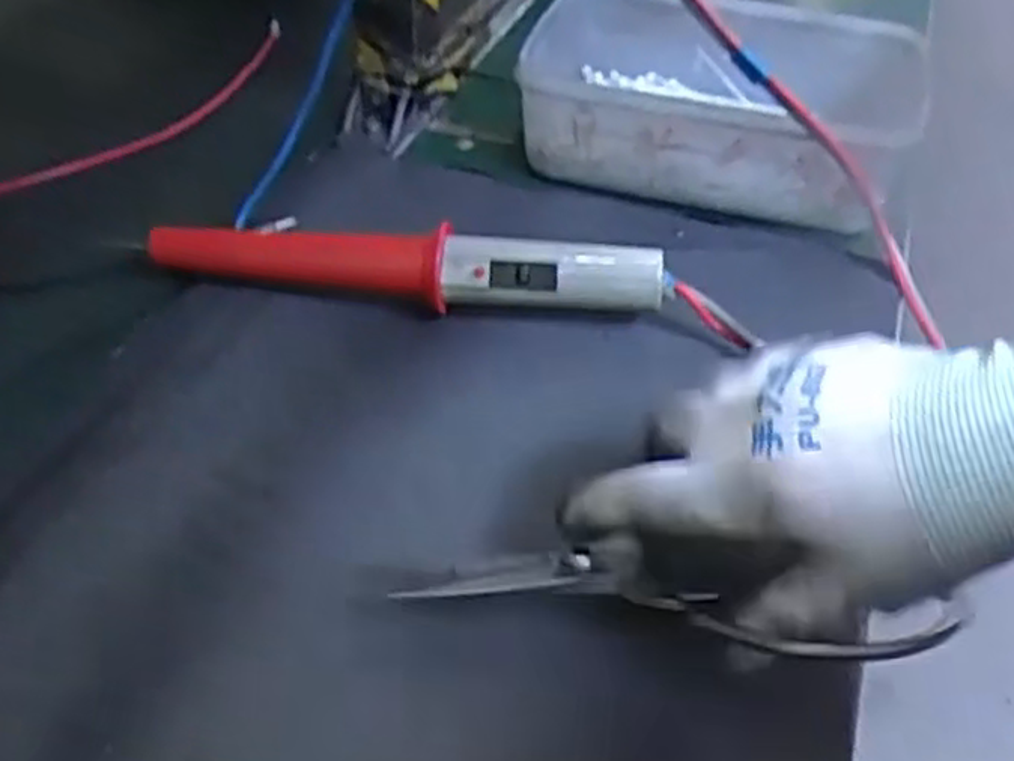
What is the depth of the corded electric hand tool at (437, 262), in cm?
52.7
